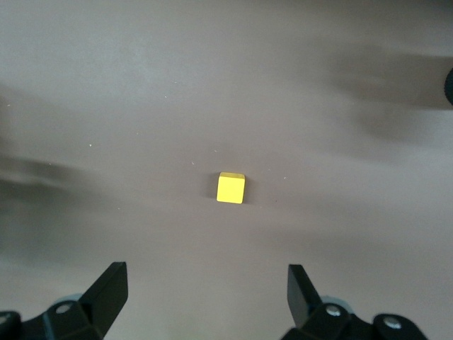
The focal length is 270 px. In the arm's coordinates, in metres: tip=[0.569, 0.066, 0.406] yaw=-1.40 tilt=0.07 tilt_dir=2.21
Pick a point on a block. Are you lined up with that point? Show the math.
Block: at (231, 187)
Going straight down, the gripper lands at: (233, 170)
Gap right in the image ≈ -0.002 m
Gap up in the image ≈ -0.025 m
Image right, in the arm's axes = (cos(yaw), sin(yaw)) = (cos(-1.40), sin(-1.40)) = (0.170, -0.985)
Image up, in the arm's axes = (-sin(yaw), cos(yaw)) = (0.985, 0.170)
Move = gap right × image right + gap up × image up = -0.002 × (0.170, -0.985) + (-0.025) × (0.985, 0.170) = (-0.025, -0.002) m
Target = tip + move = (0.569, 0.066) + (-0.025, -0.002) = (0.544, 0.064) m
Distance to move = √((-0.025)² + (-0.002)²) = 0.025 m
Lined up (within 0.02 m)? 0.025 ≥ 0.02, so no
